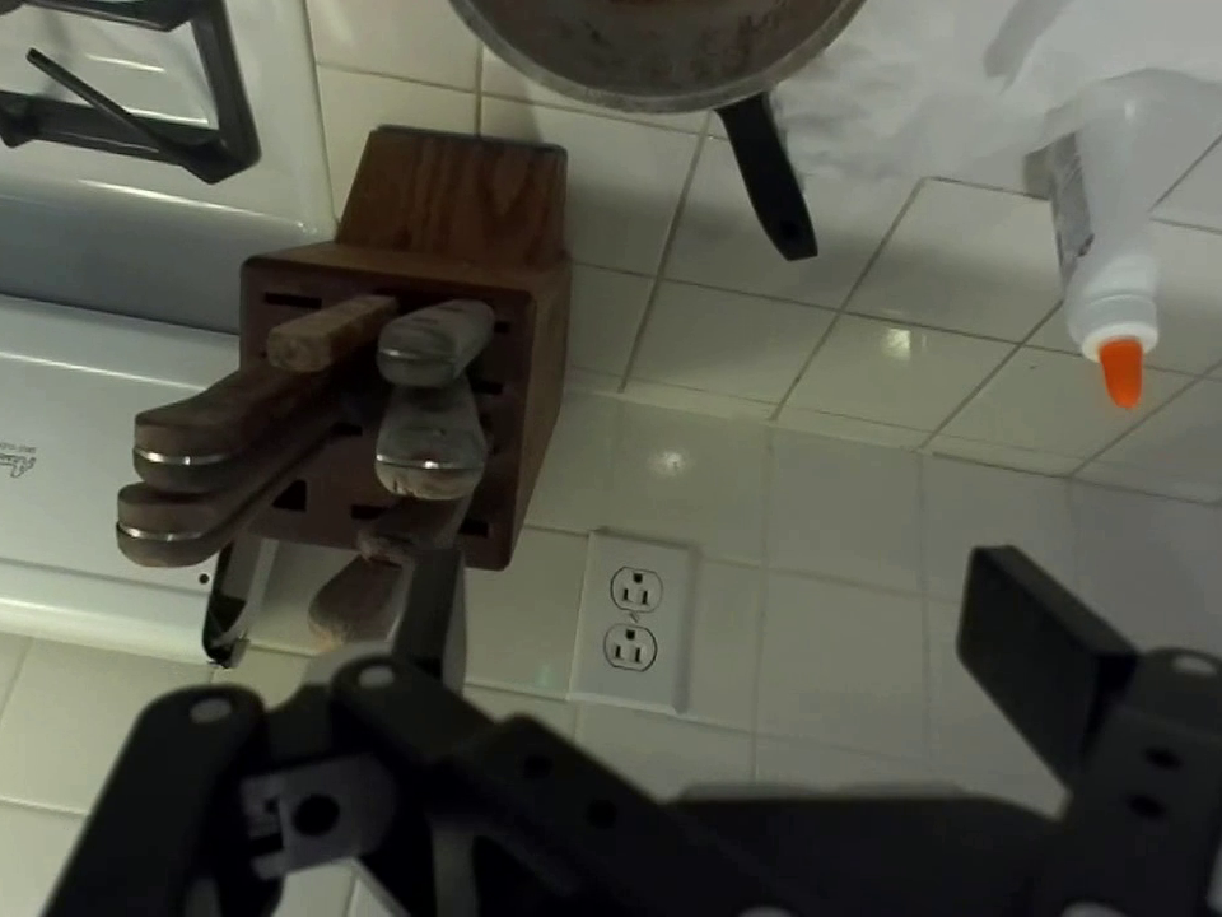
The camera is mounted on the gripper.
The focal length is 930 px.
Q: Depth estimate for the metal pot at column 633, row 55, please. Reply in plain English.
A: The camera is 38.5 centimetres from the metal pot at column 633, row 55.
Q: Depth estimate for the knife block at column 452, row 214, please. Reply in plain English.
A: The camera is 44.9 centimetres from the knife block at column 452, row 214.
Q: Depth estimate for the glue bottle at column 1102, row 199, please. Reply in plain English.
A: The camera is 37.7 centimetres from the glue bottle at column 1102, row 199.
Q: width of the glue bottle at column 1102, row 199? Reply in plain English.
A: My estimate is 3.5 centimetres.
